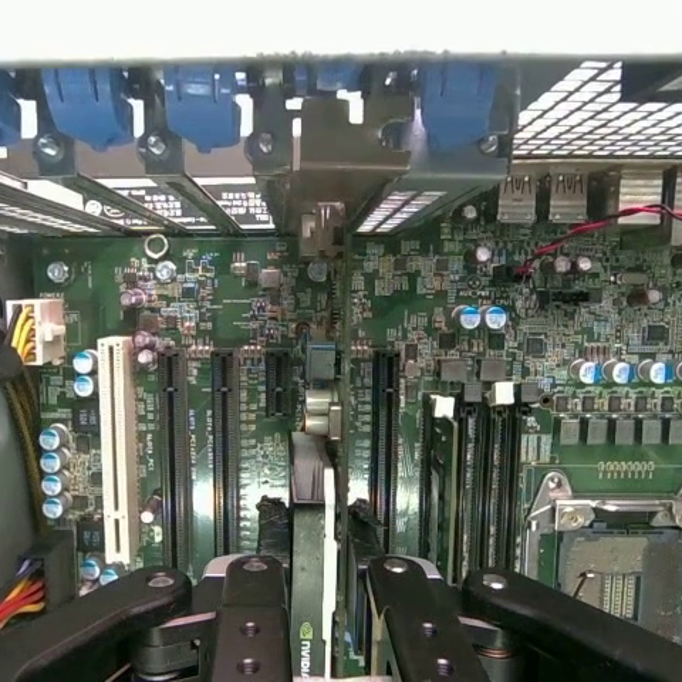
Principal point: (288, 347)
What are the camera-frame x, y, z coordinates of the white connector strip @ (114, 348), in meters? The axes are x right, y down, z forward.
(-0.063, 0.000, 0.204)
